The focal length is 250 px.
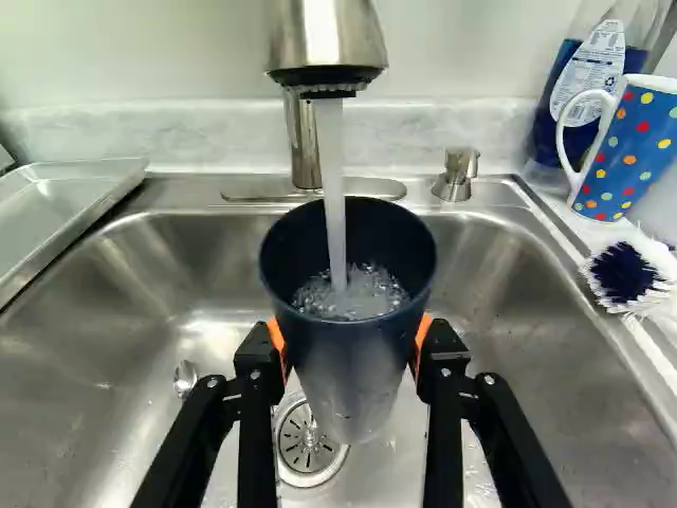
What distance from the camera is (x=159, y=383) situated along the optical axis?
1.193ft

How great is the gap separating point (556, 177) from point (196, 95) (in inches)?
21.24

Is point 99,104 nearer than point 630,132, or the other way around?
point 630,132

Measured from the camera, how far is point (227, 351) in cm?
40.4

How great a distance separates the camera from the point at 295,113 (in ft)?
0.839

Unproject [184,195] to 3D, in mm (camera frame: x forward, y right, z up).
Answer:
(362, -234, 99)

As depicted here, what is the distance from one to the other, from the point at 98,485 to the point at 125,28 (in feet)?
1.857

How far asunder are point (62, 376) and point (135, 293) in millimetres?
122

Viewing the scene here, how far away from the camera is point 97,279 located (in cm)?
30.6

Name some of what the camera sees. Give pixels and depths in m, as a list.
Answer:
- sink (139, 276): 0.357 m
- tap (326, 41): 0.088 m

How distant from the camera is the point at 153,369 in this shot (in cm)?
36.9

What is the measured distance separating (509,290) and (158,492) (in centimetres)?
35.9

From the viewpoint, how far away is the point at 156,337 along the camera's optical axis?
0.384 m

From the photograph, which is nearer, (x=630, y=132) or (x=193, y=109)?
(x=630, y=132)

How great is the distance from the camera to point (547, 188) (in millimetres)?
366

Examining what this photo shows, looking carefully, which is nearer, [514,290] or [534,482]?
[534,482]

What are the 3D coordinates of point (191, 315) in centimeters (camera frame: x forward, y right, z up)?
(42.5, -26.1, -8.6)

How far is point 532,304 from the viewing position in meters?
0.283
